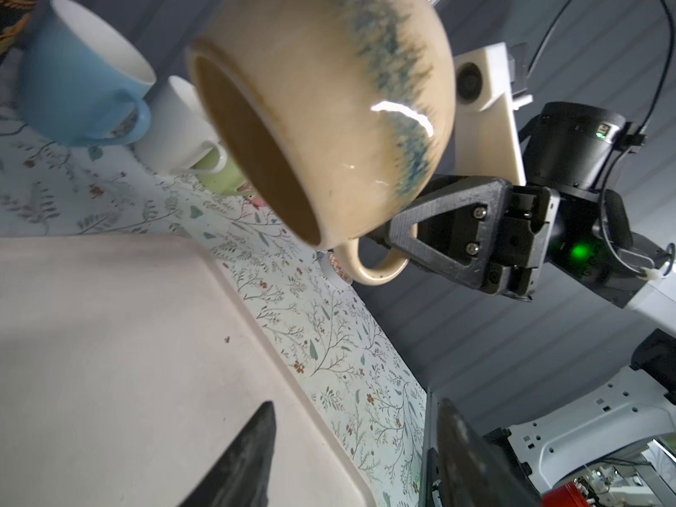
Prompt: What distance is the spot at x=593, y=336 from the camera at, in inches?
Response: About 23.8 in

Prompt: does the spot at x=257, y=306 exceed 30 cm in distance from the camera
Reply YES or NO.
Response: YES

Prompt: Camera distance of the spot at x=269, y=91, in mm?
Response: About 81 mm

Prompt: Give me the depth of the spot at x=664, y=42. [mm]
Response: About 541 mm

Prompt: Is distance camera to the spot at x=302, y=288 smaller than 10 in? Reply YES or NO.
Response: NO

